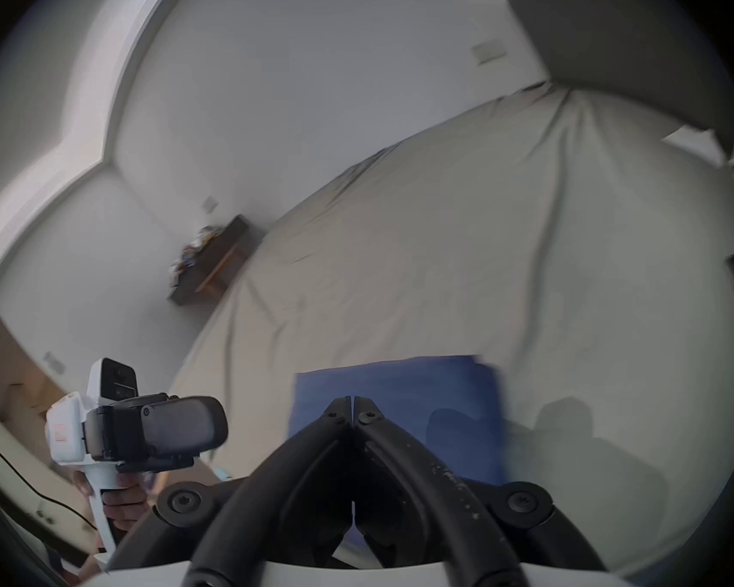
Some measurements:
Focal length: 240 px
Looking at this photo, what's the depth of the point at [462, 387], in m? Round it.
Its depth is about 0.22 metres.
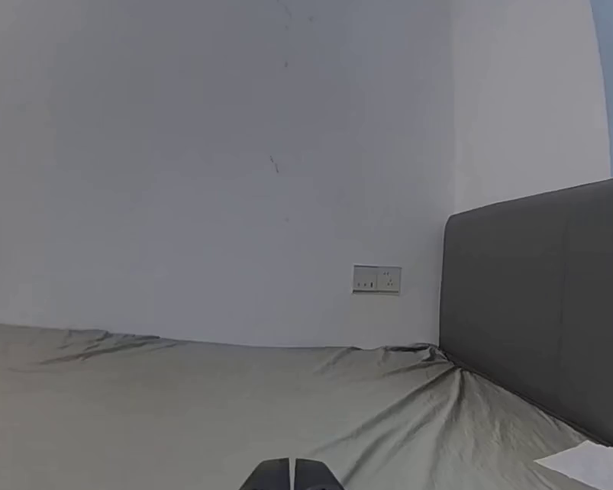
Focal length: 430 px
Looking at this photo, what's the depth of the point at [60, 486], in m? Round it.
Its depth is about 0.46 metres.
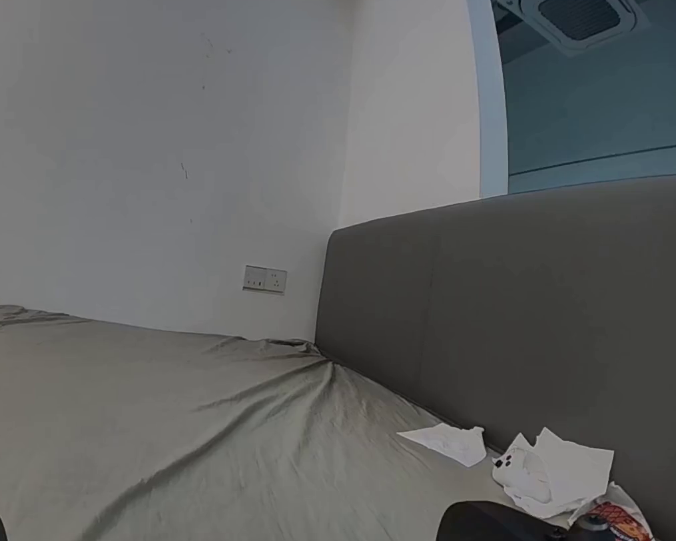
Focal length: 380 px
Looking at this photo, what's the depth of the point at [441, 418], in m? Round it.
Its depth is about 0.81 metres.
